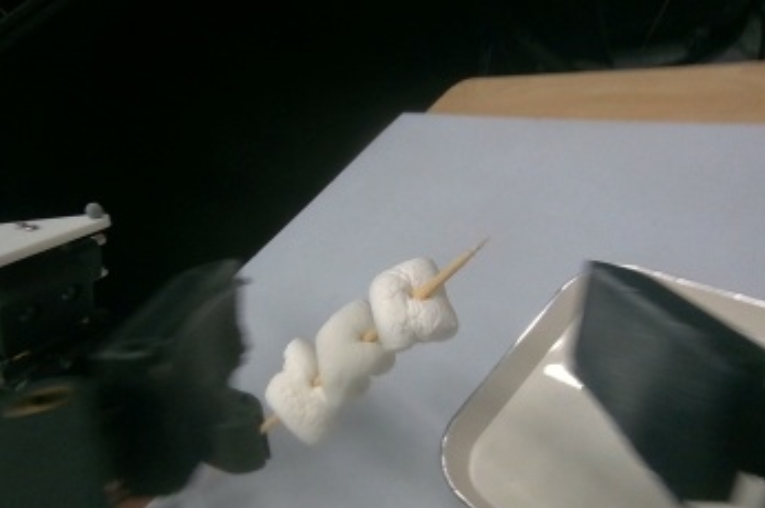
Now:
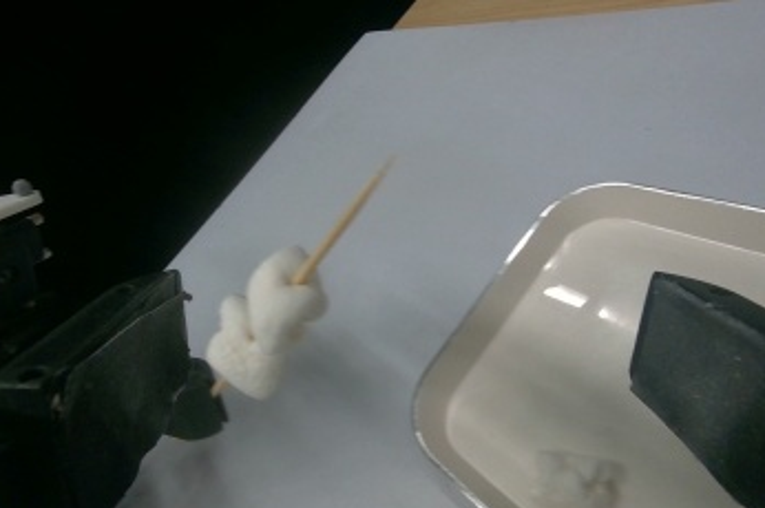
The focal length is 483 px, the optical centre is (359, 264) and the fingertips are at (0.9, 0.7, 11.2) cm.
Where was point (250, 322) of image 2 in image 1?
[316, 370]
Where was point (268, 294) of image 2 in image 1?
[338, 347]
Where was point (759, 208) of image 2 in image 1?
[749, 297]
